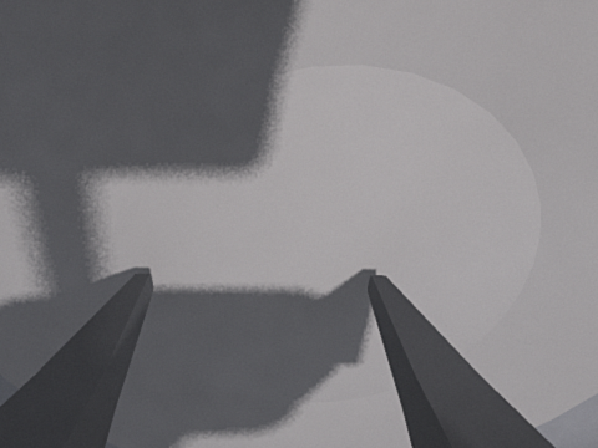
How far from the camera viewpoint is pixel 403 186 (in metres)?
0.107

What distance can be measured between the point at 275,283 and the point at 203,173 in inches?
1.85

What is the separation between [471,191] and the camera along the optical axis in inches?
4.35

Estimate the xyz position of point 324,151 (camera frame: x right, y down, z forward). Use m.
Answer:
(0.007, -0.020, 0.099)

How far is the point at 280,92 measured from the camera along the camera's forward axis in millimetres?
90

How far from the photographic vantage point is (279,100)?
0.091 metres

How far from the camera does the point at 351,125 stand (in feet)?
0.315

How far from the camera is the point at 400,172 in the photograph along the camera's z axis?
105 millimetres

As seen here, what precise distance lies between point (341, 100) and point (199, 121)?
0.123 ft

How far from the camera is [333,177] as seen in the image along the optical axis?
4.09 inches

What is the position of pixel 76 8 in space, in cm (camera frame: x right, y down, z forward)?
(-4.6, -4.5, 6.9)

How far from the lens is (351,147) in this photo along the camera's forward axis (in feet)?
0.326

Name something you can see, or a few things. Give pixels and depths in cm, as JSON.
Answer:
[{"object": "plate", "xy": [289, 197], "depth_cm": 10.6}]
